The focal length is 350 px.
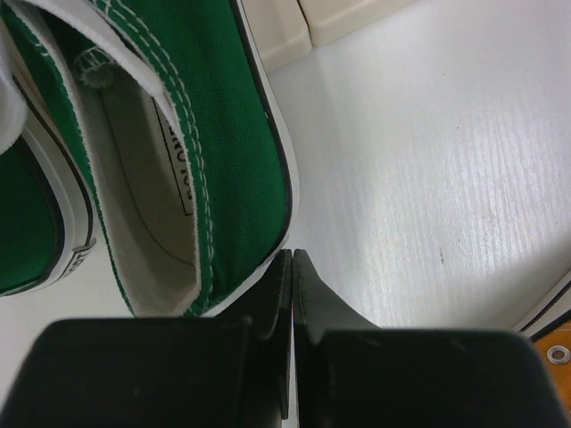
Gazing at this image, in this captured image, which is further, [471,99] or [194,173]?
[471,99]

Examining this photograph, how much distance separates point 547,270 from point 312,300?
148mm

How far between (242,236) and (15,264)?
0.303 feet

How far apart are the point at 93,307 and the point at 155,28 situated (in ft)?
0.582

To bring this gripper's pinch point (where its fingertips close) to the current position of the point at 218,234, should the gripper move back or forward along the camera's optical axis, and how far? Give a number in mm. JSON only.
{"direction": "back", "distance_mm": 58}

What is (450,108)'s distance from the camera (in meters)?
0.164

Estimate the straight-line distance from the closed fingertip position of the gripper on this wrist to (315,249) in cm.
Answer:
3.5

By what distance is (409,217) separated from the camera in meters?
0.174

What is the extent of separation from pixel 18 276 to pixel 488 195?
0.670ft

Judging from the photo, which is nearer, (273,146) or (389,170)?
(273,146)

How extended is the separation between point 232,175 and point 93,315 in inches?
6.37

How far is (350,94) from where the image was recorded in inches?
6.58

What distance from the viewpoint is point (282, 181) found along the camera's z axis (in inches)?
4.54

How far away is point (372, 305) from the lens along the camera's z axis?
0.184 metres

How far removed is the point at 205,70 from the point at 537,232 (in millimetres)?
170

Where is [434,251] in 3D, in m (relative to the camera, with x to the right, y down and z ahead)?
(0.073, 0.018, 0.176)

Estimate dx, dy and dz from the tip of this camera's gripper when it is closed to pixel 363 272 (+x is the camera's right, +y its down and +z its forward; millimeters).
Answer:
(37, 11, 32)

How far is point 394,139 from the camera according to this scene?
0.169 m

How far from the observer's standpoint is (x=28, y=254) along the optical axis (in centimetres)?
13.0

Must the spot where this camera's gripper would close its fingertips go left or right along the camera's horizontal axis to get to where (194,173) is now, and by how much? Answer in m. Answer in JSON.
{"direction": "left", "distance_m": 0.025}

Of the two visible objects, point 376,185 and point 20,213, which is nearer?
point 20,213

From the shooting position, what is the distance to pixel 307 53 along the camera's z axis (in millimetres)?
160

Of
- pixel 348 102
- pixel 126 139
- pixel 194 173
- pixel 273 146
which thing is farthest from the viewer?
pixel 348 102

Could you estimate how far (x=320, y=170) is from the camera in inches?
6.88

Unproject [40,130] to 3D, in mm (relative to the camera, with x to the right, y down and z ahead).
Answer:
(-95, -32, 132)

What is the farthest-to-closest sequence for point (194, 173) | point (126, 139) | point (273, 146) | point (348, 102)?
1. point (348, 102)
2. point (126, 139)
3. point (273, 146)
4. point (194, 173)

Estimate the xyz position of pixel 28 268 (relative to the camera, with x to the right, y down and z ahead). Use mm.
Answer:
(-99, 21, 130)
